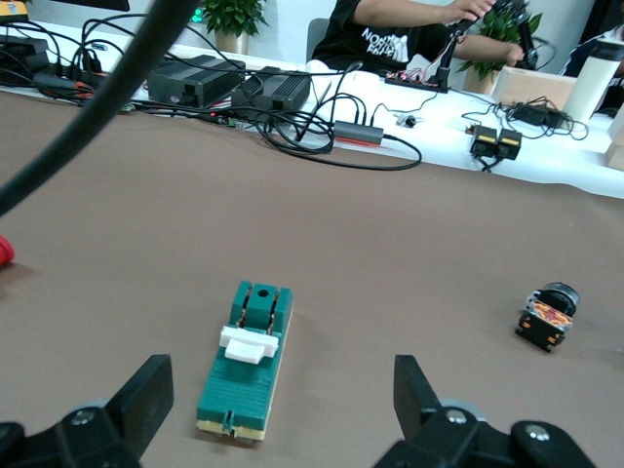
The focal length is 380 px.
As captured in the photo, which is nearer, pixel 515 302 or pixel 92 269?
pixel 92 269

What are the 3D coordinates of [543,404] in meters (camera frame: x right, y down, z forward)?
(0.181, 0.131, 0.296)

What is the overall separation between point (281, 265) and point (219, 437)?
0.183 metres

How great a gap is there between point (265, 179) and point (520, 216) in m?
0.372

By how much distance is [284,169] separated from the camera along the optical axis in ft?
1.906

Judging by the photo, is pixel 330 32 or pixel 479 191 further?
pixel 330 32

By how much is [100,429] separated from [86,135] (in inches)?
3.22

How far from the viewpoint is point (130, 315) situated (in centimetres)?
32.0

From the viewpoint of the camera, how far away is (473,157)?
74.5 cm

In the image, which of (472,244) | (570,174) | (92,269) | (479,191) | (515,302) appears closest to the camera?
(92,269)

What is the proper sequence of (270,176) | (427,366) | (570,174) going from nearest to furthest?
(427,366) < (270,176) < (570,174)

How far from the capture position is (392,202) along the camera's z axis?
0.536m

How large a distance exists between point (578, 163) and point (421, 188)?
456mm

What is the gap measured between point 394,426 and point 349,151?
19.35 inches

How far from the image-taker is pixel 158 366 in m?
0.139

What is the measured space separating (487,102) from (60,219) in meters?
1.141

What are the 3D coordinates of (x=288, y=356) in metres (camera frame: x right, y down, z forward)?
(-0.022, 0.096, 0.306)

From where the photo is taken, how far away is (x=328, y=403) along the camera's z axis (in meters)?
0.276

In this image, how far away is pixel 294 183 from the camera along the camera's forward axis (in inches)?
21.50

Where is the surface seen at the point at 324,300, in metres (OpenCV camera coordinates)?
(0.009, 0.060, 0.362)

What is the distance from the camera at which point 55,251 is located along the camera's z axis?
374 millimetres

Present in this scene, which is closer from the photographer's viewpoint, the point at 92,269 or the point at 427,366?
the point at 427,366

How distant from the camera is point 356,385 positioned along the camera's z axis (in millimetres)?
291
